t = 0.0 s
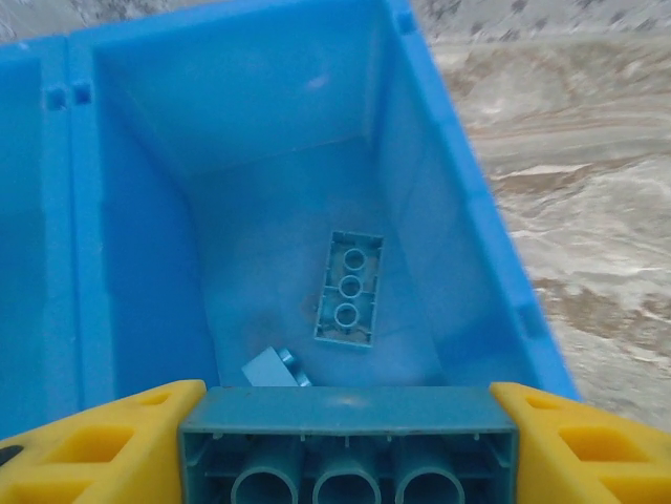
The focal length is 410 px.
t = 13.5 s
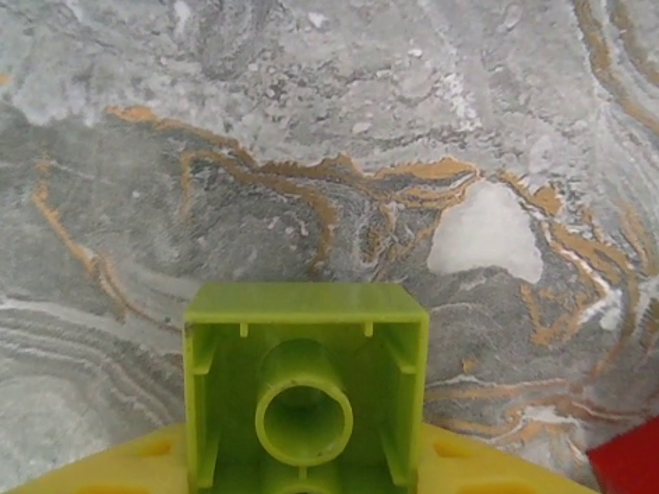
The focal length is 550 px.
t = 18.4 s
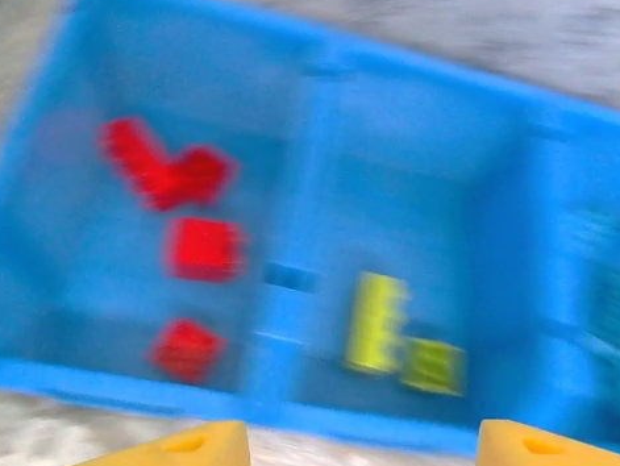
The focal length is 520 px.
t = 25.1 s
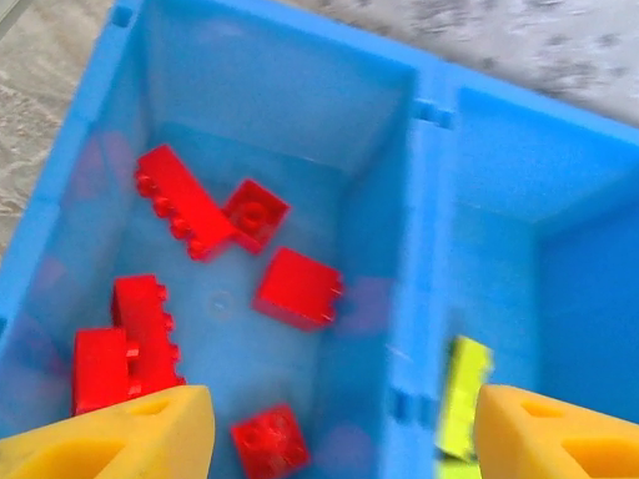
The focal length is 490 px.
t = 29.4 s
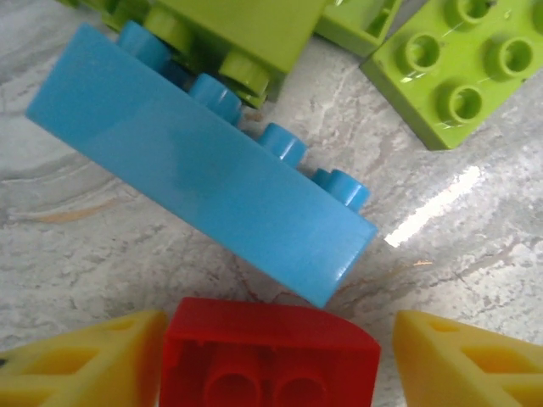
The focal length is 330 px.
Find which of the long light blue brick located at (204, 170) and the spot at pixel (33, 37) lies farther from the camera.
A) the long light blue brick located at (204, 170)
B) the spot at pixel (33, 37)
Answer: B
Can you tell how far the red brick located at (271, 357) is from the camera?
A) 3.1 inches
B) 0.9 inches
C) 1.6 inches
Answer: A
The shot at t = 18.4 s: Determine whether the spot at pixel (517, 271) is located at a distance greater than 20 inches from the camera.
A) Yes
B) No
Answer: B
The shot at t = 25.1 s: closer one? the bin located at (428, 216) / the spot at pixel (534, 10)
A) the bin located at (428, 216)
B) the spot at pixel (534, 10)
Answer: A
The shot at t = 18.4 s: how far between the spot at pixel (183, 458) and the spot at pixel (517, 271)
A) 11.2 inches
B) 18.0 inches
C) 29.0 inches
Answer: A
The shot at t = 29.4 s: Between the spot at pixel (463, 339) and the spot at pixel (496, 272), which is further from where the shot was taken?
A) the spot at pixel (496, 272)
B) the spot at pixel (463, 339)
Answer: A
